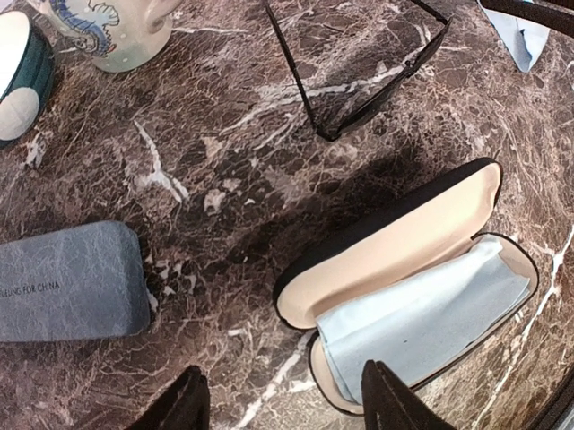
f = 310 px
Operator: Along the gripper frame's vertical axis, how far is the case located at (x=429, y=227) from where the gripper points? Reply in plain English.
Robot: You need 0.015 m up.
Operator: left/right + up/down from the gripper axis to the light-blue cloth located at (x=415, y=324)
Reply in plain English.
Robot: It's 0.080 m right and 0.042 m down.
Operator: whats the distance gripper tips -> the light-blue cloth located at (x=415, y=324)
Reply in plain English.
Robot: 0.111 m.
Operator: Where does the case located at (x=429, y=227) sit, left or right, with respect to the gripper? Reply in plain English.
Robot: Should be right.
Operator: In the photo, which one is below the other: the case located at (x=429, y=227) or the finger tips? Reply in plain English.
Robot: The finger tips appear below the case located at (x=429, y=227) in the photo.
